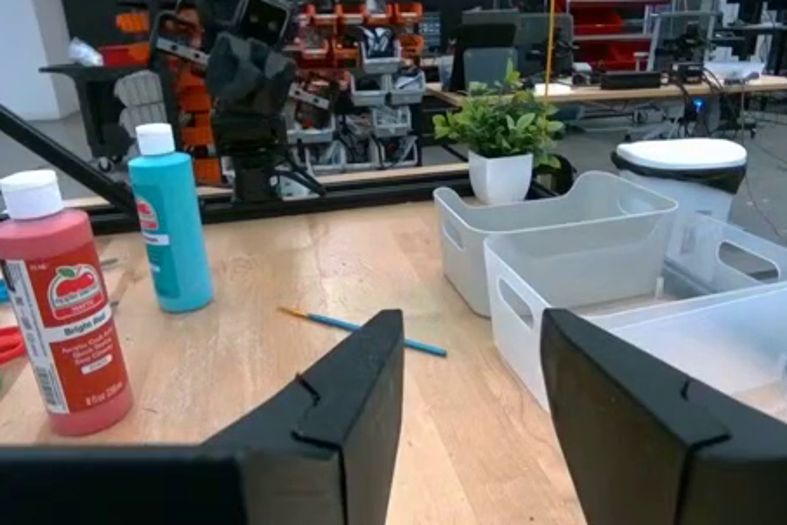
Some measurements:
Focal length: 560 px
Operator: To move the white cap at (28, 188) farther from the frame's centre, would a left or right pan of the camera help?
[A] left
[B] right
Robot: B
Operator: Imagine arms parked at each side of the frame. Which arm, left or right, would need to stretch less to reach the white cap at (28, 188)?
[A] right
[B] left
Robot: B
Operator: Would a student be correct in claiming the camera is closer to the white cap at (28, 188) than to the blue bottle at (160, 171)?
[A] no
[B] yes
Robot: B
